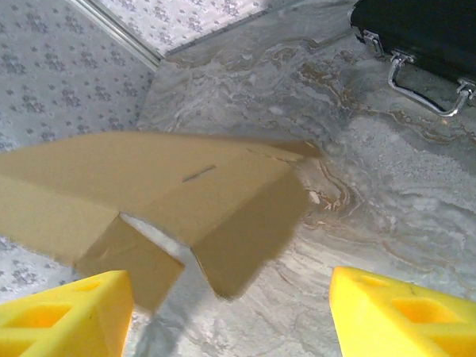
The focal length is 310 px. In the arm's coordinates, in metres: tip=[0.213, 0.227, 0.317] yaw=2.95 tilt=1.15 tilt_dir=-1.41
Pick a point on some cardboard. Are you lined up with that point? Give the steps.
Cardboard: at (229, 197)
Spot straight below the gripper: (426, 337)
Gap right in the image ≈ -0.043 m
Gap up in the image ≈ 0.066 m
Image right, in the arm's axes = (cos(yaw), sin(yaw)) = (cos(2.95), sin(2.95)) = (-0.982, 0.190)
Image up, in the arm's axes = (-sin(yaw), cos(yaw)) = (-0.190, -0.982)
Move = gap right × image right + gap up × image up = -0.043 × (-0.982, 0.190) + 0.066 × (-0.190, -0.982) = (0.030, -0.073) m
Target = tip + move = (0.213, 0.227) + (0.030, -0.073) = (0.243, 0.154) m
Length of the move = √(0.030² + (-0.073)²) = 0.079 m
Lined up (within 0.02 m)? 0.079 ≥ 0.02, so no
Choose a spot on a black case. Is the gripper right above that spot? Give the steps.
Black case: at (421, 20)
Spot straight below the gripper: (426, 337)
Gap right in the image ≈ 0.113 m
Gap up in the image ≈ 0.312 m
Image right, in the arm's axes = (cos(yaw), sin(yaw)) = (cos(2.95), sin(2.95)) = (-0.982, 0.190)
Image up, in the arm's axes = (-sin(yaw), cos(yaw)) = (-0.190, -0.982)
Move = gap right × image right + gap up × image up = 0.113 × (-0.982, 0.190) + 0.312 × (-0.190, -0.982) = (-0.170, -0.285) m
Target = tip + move = (0.213, 0.227) + (-0.170, -0.285) = (0.043, -0.058) m
Length of the move = √((-0.170)² + (-0.285)²) = 0.332 m
Lined up (within 0.02 m)? 0.332 ≥ 0.02, so no
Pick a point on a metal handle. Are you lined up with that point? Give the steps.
Metal handle: at (467, 91)
Spot straight below the gripper: (426, 337)
Gap right in the image ≈ 0.120 m
Gap up in the image ≈ 0.221 m
Image right, in the arm's axes = (cos(yaw), sin(yaw)) = (cos(2.95), sin(2.95)) = (-0.982, 0.190)
Image up, in the arm's axes = (-sin(yaw), cos(yaw)) = (-0.190, -0.982)
Move = gap right × image right + gap up × image up = 0.120 × (-0.982, 0.190) + 0.221 × (-0.190, -0.982) = (-0.160, -0.194) m
Target = tip + move = (0.213, 0.227) + (-0.160, -0.194) = (0.053, 0.033) m
Length of the move = √((-0.160)² + (-0.194)²) = 0.251 m
Lined up (within 0.02 m)? 0.251 ≥ 0.02, so no
